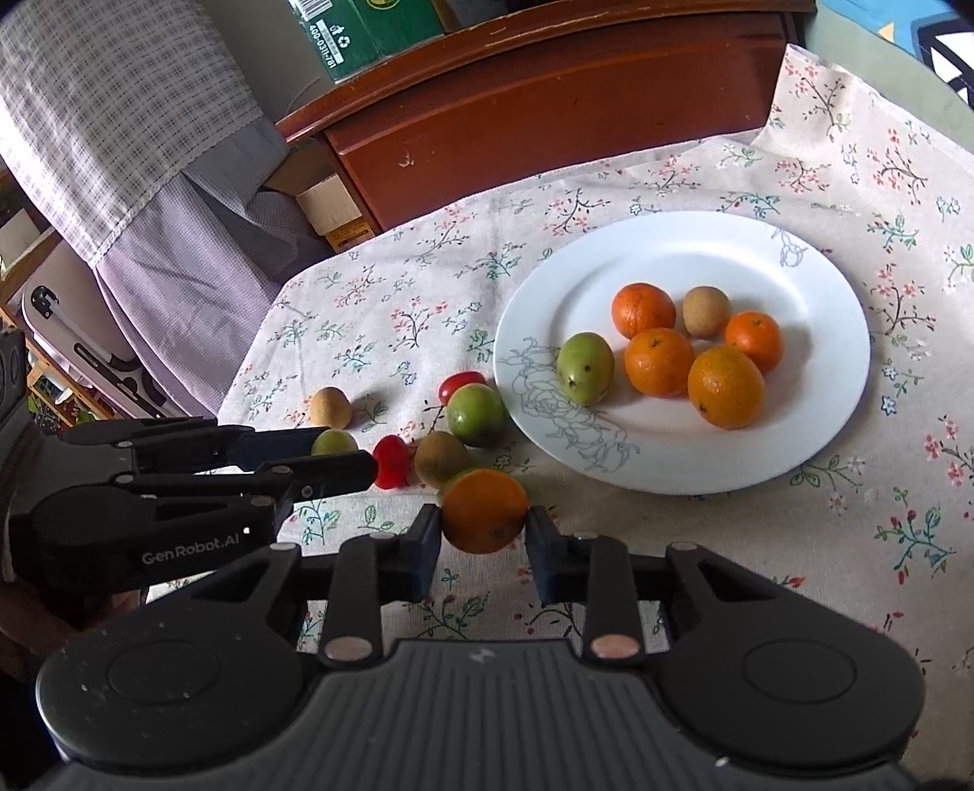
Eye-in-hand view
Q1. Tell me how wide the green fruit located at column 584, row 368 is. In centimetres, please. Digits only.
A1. 2.9

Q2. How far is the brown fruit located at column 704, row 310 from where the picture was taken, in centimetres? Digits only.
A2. 19.9

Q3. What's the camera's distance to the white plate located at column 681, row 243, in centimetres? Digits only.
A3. 25.9

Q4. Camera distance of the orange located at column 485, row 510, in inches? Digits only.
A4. 5.5

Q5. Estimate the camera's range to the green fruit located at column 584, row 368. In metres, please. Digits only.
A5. 0.203

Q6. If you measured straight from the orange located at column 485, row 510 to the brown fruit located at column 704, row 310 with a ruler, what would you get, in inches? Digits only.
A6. 5.8

